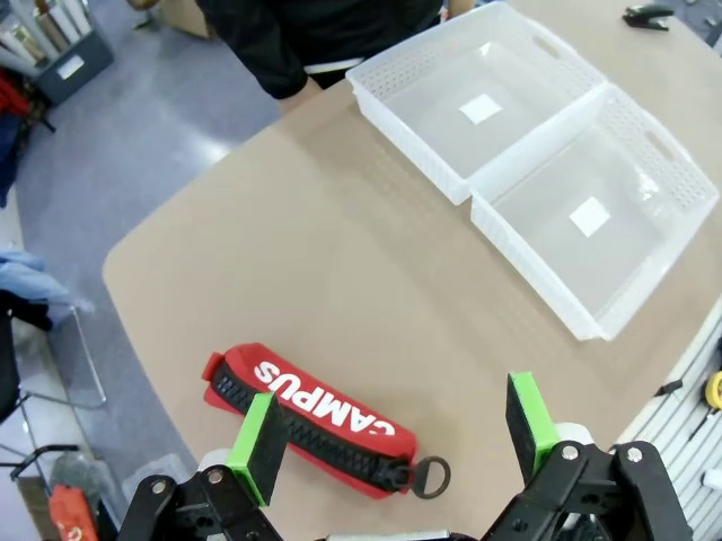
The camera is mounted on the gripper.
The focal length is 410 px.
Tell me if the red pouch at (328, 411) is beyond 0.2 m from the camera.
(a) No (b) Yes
b

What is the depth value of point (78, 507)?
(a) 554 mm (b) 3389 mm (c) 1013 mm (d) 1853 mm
c

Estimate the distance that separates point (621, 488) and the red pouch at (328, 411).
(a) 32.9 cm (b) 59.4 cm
a

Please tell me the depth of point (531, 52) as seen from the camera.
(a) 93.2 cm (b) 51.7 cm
b

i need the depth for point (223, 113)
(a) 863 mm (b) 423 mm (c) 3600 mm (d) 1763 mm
d

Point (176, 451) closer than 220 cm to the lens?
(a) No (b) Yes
b

